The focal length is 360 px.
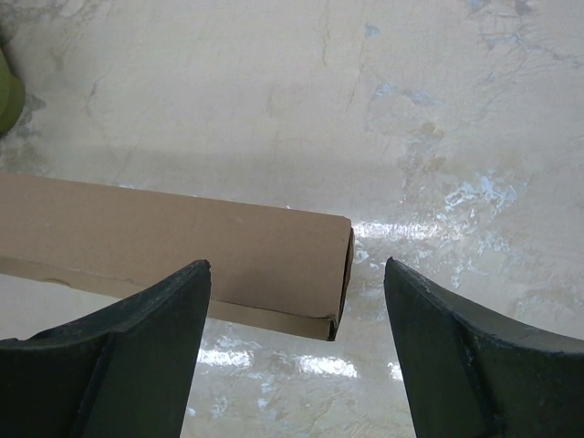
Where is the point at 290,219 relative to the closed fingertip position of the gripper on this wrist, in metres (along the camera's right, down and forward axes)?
(-0.003, -0.021, 0.041)

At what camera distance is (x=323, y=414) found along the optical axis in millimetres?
353

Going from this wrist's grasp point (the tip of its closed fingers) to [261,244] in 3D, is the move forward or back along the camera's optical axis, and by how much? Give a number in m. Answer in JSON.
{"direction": "forward", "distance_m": 0.035}

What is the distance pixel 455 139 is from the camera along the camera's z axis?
36.2 cm

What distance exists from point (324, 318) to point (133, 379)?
0.323ft

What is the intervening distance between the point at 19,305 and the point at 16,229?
28.2 cm

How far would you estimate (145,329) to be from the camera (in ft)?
0.284

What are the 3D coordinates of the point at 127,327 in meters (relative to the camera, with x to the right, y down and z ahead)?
(-0.038, 0.023, 0.079)

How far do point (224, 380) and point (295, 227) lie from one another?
0.836 feet

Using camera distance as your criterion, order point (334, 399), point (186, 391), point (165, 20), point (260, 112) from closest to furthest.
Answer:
1. point (186, 391)
2. point (334, 399)
3. point (260, 112)
4. point (165, 20)

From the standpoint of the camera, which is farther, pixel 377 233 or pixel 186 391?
pixel 377 233

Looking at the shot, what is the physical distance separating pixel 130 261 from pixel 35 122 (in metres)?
0.374

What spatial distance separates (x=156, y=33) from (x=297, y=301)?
15.99 inches

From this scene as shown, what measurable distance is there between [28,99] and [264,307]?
46.4 centimetres

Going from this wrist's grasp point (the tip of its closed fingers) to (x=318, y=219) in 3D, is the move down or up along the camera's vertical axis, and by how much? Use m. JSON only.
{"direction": "up", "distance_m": 0.021}

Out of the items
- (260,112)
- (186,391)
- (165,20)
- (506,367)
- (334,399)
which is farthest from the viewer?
(165,20)

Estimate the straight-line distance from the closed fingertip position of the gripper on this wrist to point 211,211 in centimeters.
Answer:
7.2

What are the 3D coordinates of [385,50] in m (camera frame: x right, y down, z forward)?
(0.092, -0.187, 0.382)

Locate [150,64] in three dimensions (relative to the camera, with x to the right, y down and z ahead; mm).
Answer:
(-177, -190, 422)

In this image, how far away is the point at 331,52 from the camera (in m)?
0.391

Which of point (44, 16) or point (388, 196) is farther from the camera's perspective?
point (44, 16)

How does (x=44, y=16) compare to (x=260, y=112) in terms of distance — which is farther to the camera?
(x=44, y=16)

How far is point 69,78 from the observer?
0.436 meters

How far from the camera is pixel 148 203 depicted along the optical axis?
20.5 cm

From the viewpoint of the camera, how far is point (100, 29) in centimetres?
43.7

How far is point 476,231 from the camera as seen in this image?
1.150 ft

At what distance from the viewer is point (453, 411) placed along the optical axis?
0.082m
